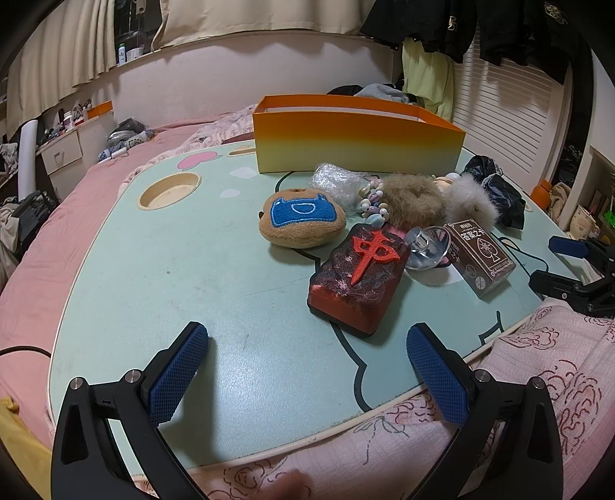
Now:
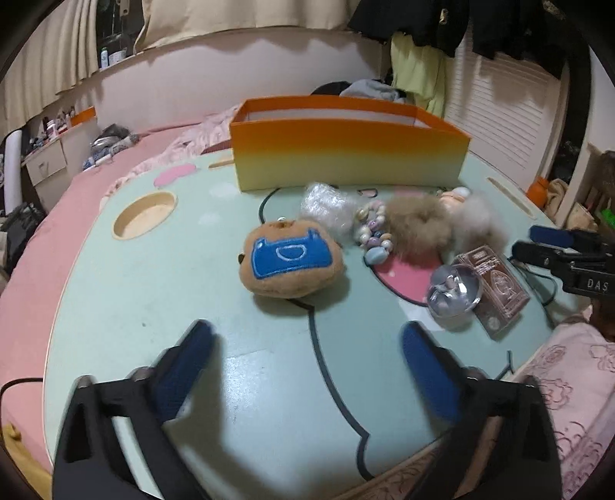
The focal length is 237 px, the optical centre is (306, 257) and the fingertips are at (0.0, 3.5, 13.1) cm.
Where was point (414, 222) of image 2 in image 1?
[407, 195]
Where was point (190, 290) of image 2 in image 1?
[211, 246]
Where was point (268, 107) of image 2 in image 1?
[284, 104]
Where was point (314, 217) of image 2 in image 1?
[323, 189]
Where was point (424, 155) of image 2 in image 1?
[422, 146]
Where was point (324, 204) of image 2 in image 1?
[331, 179]
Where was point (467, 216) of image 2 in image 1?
[455, 193]
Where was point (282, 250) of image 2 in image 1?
[296, 206]
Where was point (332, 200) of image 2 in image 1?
[338, 175]
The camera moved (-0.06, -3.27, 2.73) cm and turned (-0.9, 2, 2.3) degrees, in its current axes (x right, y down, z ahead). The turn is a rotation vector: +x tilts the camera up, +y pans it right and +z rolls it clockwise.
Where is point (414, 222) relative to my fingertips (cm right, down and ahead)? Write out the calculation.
Match in image 1: (407, 195)
Lens distortion: too large to triangulate
Depth ≈ 14.9 cm
Right of the camera ≈ 7.4 cm
Down from the camera ≈ -2.4 cm
Offset = (right, down, depth) - fingertips = (7.4, -2.4, 14.9) - (0.0, 3.5, 13.1) = (7.4, -5.9, 1.8) cm
Between the fingers? no
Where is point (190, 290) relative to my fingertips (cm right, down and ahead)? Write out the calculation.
Match in image 1: (211, 246)
Lens distortion: too large to triangulate
Depth ≈ 15.6 cm
Right of the camera ≈ -8.4 cm
Down from the camera ≈ 2.4 cm
Offset = (right, down, depth) - fingertips = (-8.4, 2.4, 15.6) - (0.0, 3.5, 13.1) = (-8.4, -1.1, 2.5) cm
Between the fingers? no
